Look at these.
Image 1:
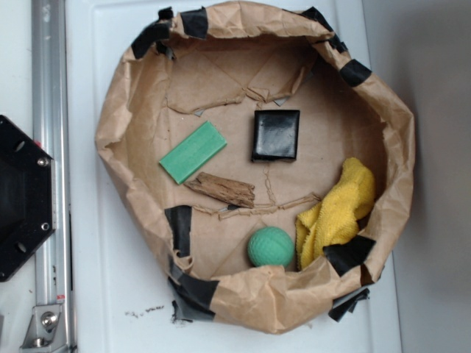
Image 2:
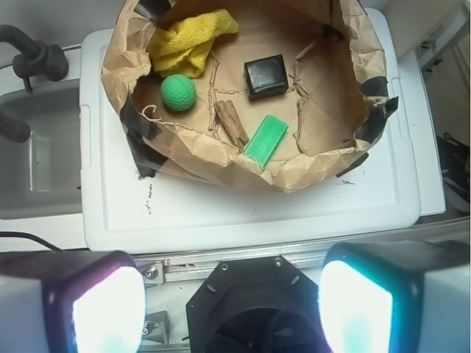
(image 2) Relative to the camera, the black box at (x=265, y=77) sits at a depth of 279 mm.
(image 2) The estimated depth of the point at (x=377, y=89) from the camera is 190 mm.
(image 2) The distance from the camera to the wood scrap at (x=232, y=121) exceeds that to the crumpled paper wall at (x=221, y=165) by 93 mm.
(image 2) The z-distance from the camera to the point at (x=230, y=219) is 285 mm.
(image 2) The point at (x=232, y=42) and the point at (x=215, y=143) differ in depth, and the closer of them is the point at (x=215, y=143).
